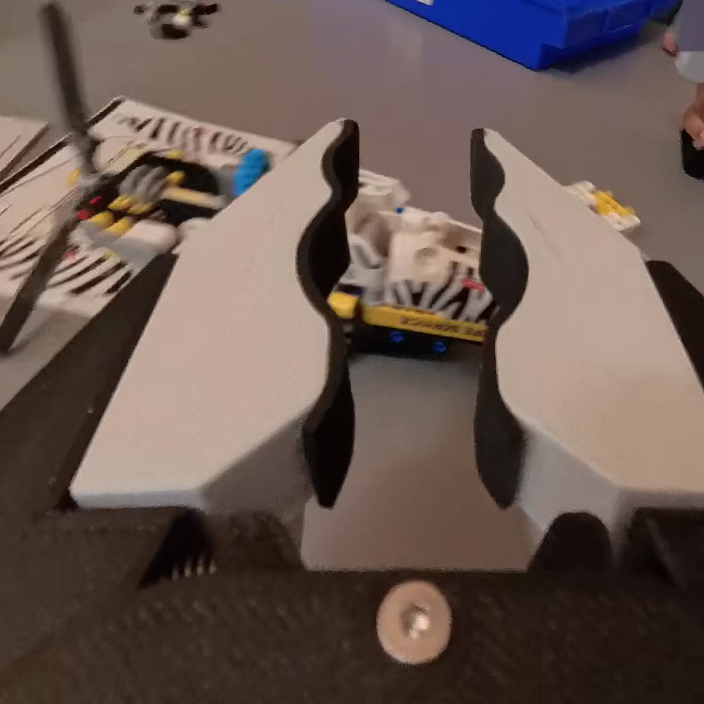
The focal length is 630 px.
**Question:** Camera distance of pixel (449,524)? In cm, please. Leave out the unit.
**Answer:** 20.3

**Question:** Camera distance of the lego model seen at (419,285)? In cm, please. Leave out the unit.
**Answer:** 20.0

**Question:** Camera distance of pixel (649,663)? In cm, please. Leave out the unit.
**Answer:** 5.3

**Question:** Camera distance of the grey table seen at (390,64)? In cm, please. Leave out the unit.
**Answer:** 41.1

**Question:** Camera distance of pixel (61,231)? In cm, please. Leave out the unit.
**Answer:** 23.5

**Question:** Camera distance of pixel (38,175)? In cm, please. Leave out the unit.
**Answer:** 29.4

